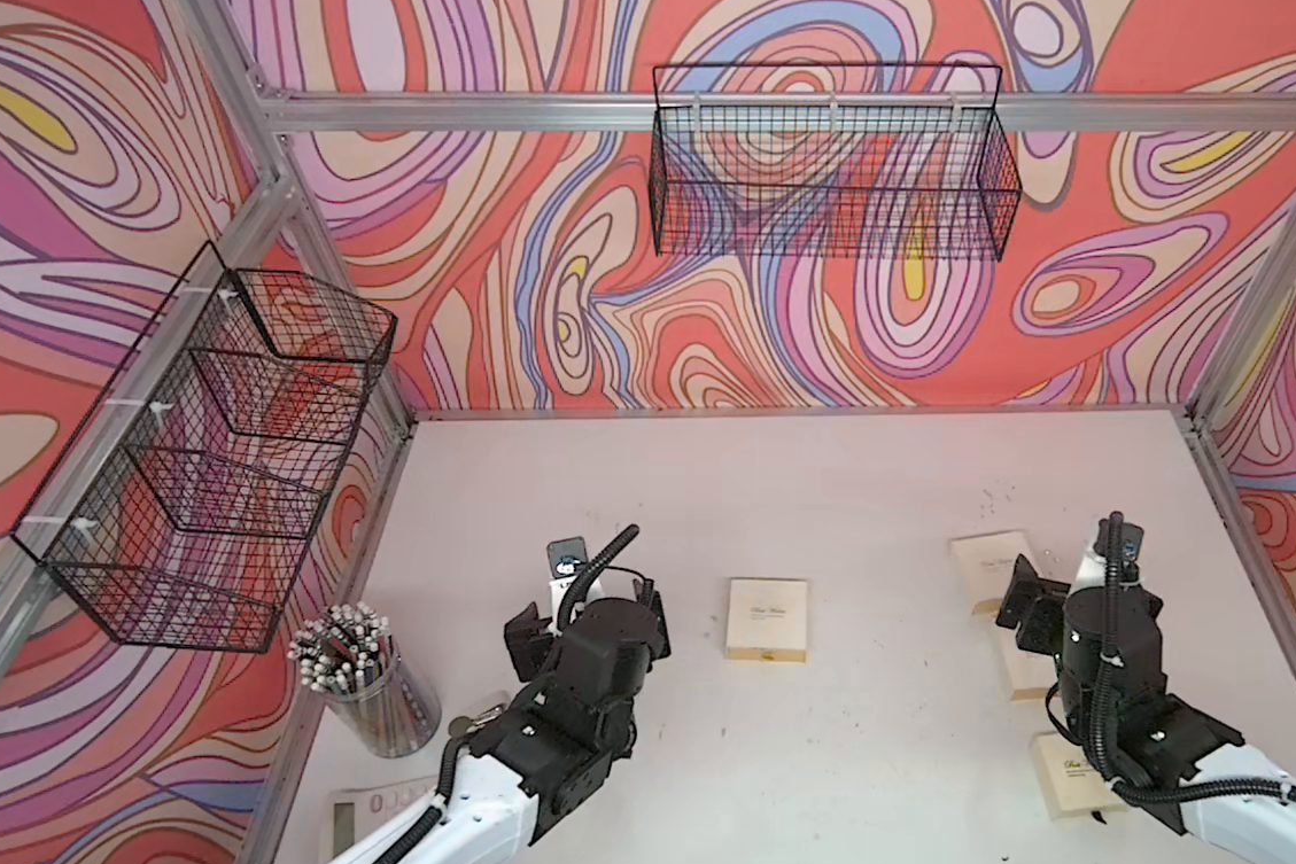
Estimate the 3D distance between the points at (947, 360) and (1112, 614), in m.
0.63
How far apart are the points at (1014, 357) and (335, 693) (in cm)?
93.9
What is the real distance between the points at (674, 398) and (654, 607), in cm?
53.7
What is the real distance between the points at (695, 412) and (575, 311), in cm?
23.3
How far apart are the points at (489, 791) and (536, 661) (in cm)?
19.1
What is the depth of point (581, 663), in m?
0.61
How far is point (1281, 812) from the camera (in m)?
0.53
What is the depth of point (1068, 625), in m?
0.64
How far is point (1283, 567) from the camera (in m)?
1.09
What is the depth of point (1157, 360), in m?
1.21
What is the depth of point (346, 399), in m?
0.80
